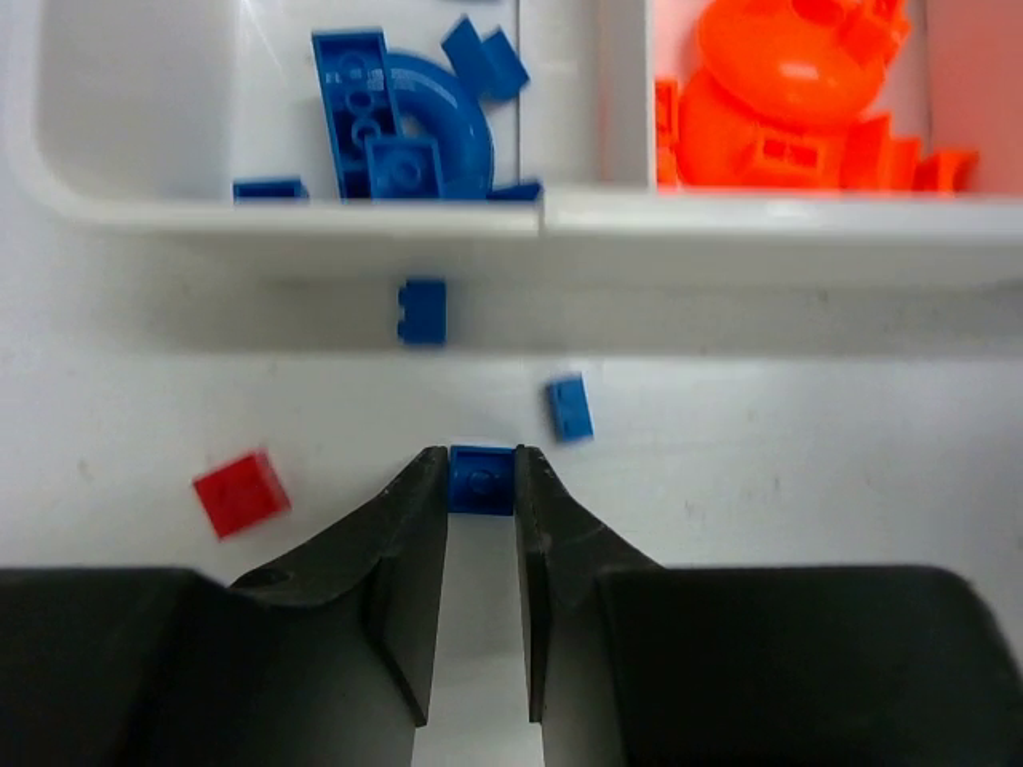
Q: When pixel columns are numbered from the left, which object has the smaller column index, the small blue square brick at (x=481, y=480) or the red lego at (x=240, y=494)?
A: The red lego
Q: Setting something down next to the small blue square brick at (x=481, y=480) but not between the small blue square brick at (x=481, y=480) and the red lego at (x=240, y=494), which side of the small blue square brick at (x=481, y=480) should it go, right or left?
A: Right
